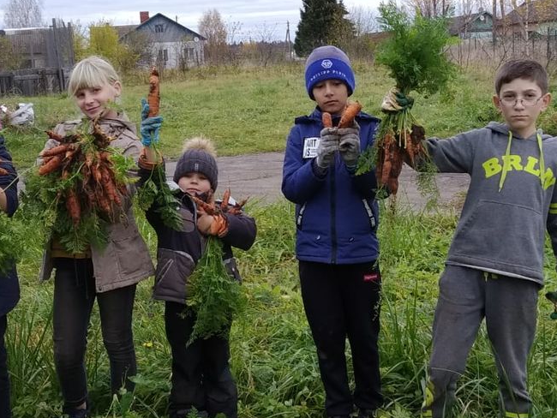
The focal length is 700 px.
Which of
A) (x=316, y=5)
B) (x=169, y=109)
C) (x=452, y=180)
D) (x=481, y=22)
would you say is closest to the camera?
(x=452, y=180)

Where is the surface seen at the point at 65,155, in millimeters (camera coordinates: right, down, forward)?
(-928, -234, 3111)

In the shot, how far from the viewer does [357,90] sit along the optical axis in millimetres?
20415

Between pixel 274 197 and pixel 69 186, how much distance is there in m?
5.56

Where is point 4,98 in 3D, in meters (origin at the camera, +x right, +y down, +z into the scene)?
(-8.17, -3.32, 21.34)

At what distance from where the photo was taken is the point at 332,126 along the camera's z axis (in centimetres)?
330

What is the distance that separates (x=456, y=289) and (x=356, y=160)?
72cm

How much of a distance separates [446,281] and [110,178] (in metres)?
1.56

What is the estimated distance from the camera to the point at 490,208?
302 centimetres

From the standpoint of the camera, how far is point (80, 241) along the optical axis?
327 centimetres

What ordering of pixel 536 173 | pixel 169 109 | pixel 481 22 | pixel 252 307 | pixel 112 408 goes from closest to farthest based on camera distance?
pixel 536 173 → pixel 112 408 → pixel 252 307 → pixel 169 109 → pixel 481 22

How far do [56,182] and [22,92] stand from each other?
74.6 feet

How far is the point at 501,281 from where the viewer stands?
3010mm

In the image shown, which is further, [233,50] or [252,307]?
[233,50]

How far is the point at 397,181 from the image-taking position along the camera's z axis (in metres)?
3.16

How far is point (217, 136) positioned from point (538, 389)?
1103cm

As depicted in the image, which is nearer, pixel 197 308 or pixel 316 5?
pixel 197 308

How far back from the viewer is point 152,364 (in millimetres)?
4191

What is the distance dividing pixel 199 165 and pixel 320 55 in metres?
0.83

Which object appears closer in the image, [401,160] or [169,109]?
[401,160]

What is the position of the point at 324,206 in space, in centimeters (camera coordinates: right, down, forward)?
(22, -1, 337)

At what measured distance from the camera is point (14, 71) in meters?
25.5

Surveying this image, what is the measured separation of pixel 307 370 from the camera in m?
4.13
